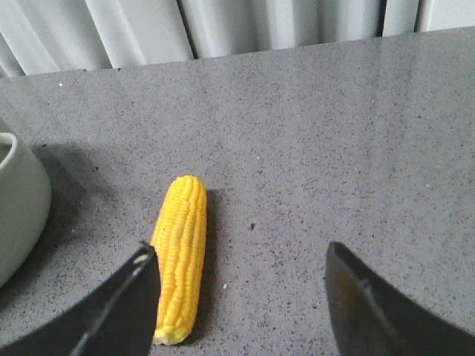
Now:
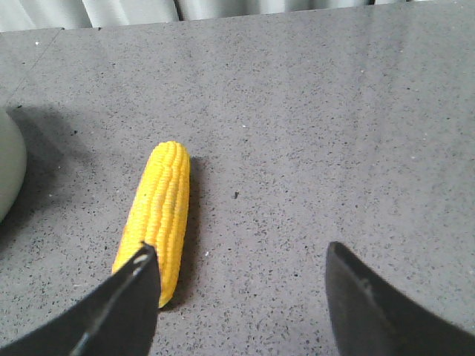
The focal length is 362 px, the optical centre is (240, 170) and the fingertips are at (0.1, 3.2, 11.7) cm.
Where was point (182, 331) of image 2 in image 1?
out of view
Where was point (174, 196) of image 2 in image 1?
[192, 229]
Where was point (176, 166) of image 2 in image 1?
[193, 200]
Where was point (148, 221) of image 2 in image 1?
[167, 255]
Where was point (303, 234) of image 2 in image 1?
[321, 265]
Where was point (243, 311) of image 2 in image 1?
[263, 344]
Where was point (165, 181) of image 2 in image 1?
[183, 215]
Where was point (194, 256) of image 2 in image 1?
[212, 289]
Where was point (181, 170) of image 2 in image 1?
[198, 204]
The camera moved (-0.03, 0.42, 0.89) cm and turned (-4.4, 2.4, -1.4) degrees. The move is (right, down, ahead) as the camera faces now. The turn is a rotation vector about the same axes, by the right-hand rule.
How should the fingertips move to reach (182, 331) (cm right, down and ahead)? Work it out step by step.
Same point in image 1: out of view, so can't triangulate
Depth ≈ 27.8 cm
Right of the camera = (x - centre x) × depth / focal length = (182 - 240) × 27.8 / 362 = -4.5 cm
Down from the camera = (y - centre y) × depth / focal length = (331 - 170) × 27.8 / 362 = 12.4 cm
From the fingertips = (right, down, depth) - fingertips = (-4.5, 12.4, 27.8) - (0.1, 3.2, 11.7) = (-4.6, 9.2, 16.1) cm
Would the fingertips close on that exact spot? no
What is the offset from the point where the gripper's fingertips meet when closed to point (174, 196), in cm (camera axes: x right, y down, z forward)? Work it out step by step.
Same point in image 1: (192, 229)
Lens distortion: small
With the camera's turn undone = (192, 229) rotated by (4.4, -2.4, 1.4) degrees = (176, 200)
Shift in y = 200 - 196 = 4 px, too small to triangulate
Depth ≈ 31.1 cm
Right of the camera = (x - centre x) × depth / focal length = (174 - 240) × 31.1 / 362 = -5.7 cm
Down from the camera = (y - centre y) × depth / focal length = (196 - 170) × 31.1 / 362 = 2.2 cm
From the fingertips = (right, down, depth) - fingertips = (-5.7, 2.2, 31.1) - (0.1, 3.2, 11.7) = (-5.8, -1.0, 19.4) cm
Would the fingertips close on that exact spot? no
